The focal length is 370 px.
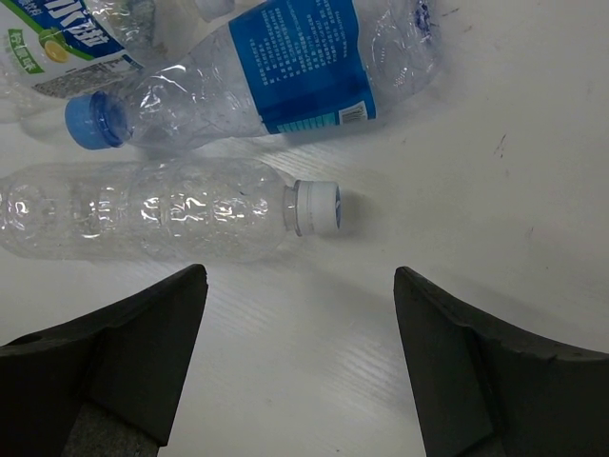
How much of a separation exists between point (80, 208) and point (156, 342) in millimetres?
148

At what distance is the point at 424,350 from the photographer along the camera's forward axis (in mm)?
107

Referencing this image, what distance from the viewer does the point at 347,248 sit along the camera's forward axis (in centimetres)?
24.3

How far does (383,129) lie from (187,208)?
0.417 ft

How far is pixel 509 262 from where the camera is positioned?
22.6cm

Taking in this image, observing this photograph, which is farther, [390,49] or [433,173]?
[433,173]

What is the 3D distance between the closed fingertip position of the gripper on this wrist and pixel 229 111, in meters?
0.102

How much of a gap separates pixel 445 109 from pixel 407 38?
0.053 meters

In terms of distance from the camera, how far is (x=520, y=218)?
0.224 m

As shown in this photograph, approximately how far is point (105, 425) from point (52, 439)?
0.013 m

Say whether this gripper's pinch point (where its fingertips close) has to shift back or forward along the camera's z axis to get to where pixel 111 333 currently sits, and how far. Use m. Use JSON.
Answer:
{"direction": "back", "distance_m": 0.068}

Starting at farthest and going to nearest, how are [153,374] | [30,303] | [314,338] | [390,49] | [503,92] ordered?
1. [30,303]
2. [314,338]
3. [503,92]
4. [390,49]
5. [153,374]

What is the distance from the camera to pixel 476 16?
0.220 meters

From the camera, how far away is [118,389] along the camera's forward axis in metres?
0.083

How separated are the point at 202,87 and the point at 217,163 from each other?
4.5 cm

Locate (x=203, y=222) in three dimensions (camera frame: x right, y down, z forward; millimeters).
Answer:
(-60, -2, 204)

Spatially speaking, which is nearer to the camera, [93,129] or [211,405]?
[93,129]

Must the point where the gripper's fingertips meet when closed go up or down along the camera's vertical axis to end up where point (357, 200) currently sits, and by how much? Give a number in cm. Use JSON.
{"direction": "up", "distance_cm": 3.5}

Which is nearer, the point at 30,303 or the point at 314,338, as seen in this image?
the point at 314,338

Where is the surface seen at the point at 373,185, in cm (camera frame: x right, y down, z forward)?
(3.8, -2.6, 23.8)

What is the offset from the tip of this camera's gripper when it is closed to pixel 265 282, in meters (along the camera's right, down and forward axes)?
(-0.026, 0.019, 0.105)

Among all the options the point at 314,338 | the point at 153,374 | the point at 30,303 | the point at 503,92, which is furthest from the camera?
the point at 30,303

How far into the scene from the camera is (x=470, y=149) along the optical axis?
0.226m

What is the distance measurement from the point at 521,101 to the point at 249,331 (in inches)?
8.92

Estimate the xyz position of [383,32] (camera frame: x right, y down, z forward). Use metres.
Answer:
(0.036, -0.099, 0.191)

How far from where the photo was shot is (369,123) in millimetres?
235

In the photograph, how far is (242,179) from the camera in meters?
0.210
